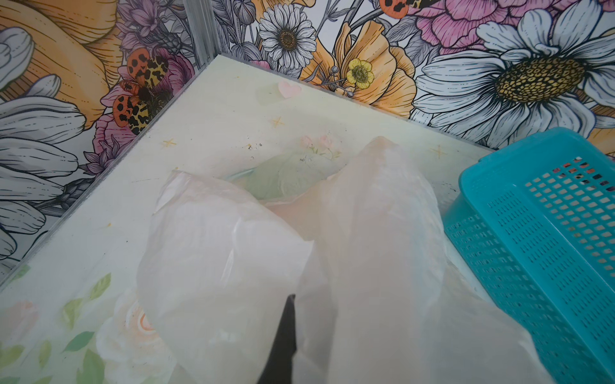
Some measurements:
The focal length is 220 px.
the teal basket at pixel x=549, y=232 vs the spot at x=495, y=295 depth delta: 2.9 inches
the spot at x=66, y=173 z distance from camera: 13.3 inches
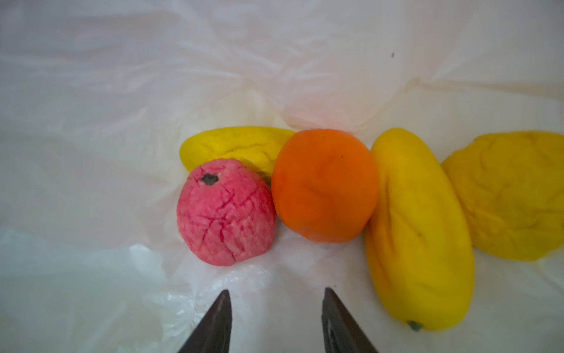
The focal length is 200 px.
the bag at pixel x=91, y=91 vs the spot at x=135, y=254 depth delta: 4.5 inches
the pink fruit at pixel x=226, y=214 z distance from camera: 4.7 inches
